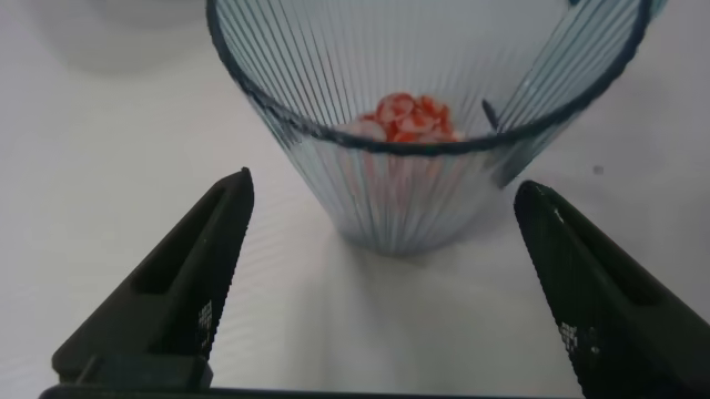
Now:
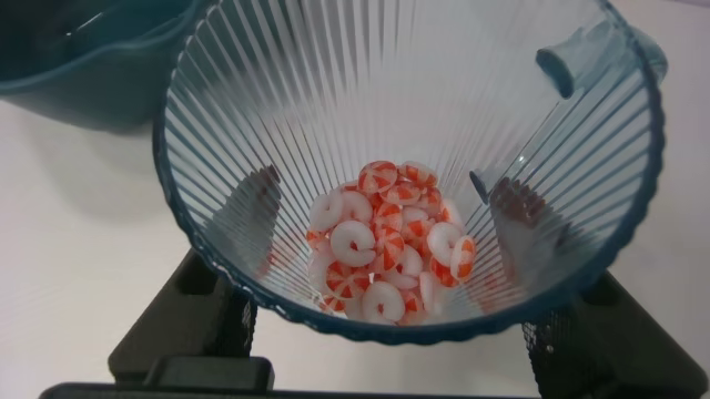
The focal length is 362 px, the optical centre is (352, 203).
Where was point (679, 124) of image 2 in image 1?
out of view
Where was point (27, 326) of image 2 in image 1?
[20, 175]
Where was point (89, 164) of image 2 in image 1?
[83, 20]
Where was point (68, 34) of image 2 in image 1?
out of view
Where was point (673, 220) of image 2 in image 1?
out of view
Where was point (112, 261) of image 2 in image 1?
[108, 114]
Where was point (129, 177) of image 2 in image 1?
[126, 33]
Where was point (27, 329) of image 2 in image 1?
[20, 178]
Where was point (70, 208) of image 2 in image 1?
[63, 63]
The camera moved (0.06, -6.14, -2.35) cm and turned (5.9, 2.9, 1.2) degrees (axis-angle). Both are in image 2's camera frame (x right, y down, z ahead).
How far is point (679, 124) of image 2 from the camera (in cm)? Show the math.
Same point in image 1: out of view, so can't triangulate
Estimated depth ≈ 25.7 cm
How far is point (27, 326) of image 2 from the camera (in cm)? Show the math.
Same point in image 1: (20, 175)
Lens distortion: small
Corrected for the turn = (20, 175) rotated by (-5.9, -2.9, -1.2) degrees = (-15, 219)
Shift in y = 219 - 326 = -107 px
Pixels from centre = 219 - 203 = 16 px
Depth = (focal length * move down - pixels from centre * move ahead) / shift = (362 * (-6.14) - 16 * (-2.35)) / (-107) = (-2222.68 - (-37.6)) / (-107) = -2185.08 / (-107) = 20.4 cm
